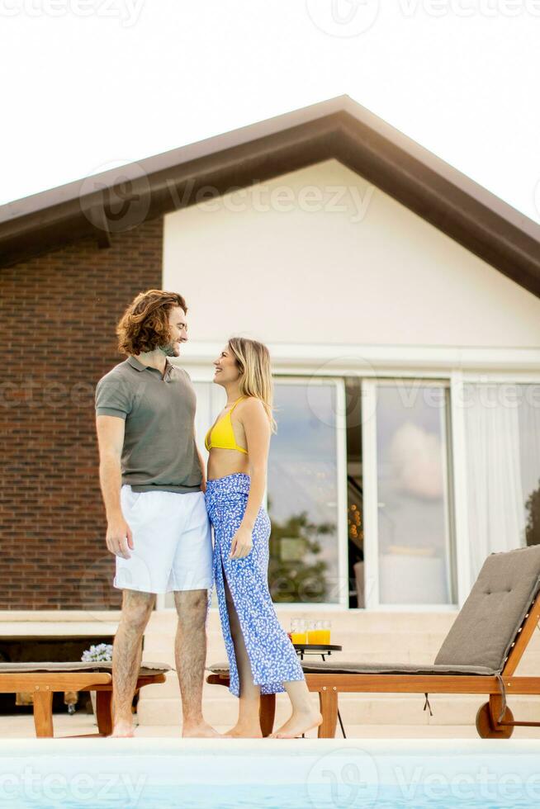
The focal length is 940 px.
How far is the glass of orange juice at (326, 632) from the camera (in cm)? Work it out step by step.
Opposite edges: (326, 620), (325, 645)
Real size: about 15.4 cm
Size in pixels = sqrt((326 - 325)^2 + (645 - 620)^2) = 25 px
Distance from the camera = focal length * real size / size in pixels = 940 * 15.4 / 25 = 579.0 cm
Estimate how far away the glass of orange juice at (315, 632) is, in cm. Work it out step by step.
Opposite edges: (314, 620), (314, 644)
Real size: about 15.0 cm
Size in pixels = 644 - 620 = 24 px
Distance from the camera = focal length * real size / size in pixels = 940 * 15.0 / 24 = 587.5 cm
